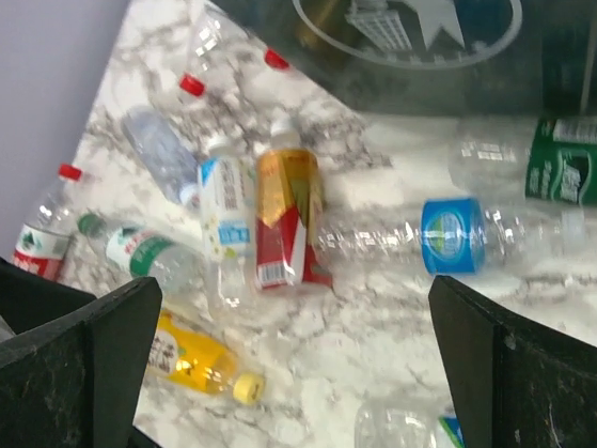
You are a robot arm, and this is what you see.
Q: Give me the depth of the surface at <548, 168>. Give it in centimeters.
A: approx. 33.0 centimeters
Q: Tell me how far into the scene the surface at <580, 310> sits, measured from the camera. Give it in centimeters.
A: approx. 35.0 centimeters
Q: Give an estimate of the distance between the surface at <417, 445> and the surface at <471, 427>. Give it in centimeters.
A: approx. 31.9 centimeters
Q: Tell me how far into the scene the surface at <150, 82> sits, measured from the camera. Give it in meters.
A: approx. 0.704 meters
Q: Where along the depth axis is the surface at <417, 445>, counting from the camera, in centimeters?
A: approx. 39.2 centimeters
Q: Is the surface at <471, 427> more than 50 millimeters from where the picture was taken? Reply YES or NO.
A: YES
